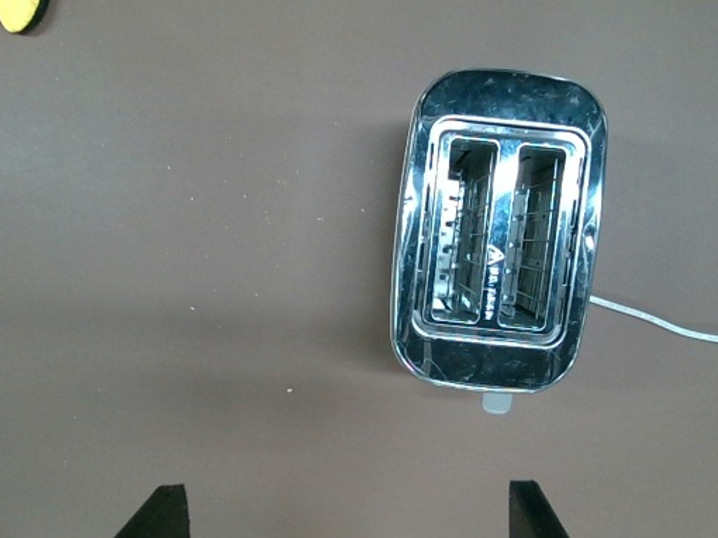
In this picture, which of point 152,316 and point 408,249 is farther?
point 152,316

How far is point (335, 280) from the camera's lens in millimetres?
605

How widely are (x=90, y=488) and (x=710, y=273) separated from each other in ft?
2.450

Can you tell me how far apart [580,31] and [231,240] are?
0.435 meters

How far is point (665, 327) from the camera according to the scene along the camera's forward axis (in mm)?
581

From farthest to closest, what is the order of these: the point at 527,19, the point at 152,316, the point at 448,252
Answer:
the point at 152,316, the point at 527,19, the point at 448,252

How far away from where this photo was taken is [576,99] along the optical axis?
0.403 m

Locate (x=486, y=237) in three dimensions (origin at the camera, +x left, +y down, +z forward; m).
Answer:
(-0.099, -0.024, 0.422)

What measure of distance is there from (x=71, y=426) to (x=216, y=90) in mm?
417

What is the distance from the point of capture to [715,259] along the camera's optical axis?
1.884 ft

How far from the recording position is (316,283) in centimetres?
60.7

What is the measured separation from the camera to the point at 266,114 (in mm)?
600

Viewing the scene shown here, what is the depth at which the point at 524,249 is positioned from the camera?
482mm

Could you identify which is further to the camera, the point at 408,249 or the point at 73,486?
the point at 73,486

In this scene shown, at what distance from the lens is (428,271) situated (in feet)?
1.375

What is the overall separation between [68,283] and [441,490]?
0.485 m

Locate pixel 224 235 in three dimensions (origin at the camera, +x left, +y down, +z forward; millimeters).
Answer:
(148, -36, 611)

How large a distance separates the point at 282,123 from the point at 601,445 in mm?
505

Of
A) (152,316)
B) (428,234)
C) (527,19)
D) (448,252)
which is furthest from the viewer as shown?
(152,316)

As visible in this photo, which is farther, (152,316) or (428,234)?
(152,316)

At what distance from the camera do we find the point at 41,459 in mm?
642

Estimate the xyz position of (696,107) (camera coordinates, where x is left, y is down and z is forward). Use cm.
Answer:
(-35.9, -17.2, 56.7)

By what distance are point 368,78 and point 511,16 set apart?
16.4 cm
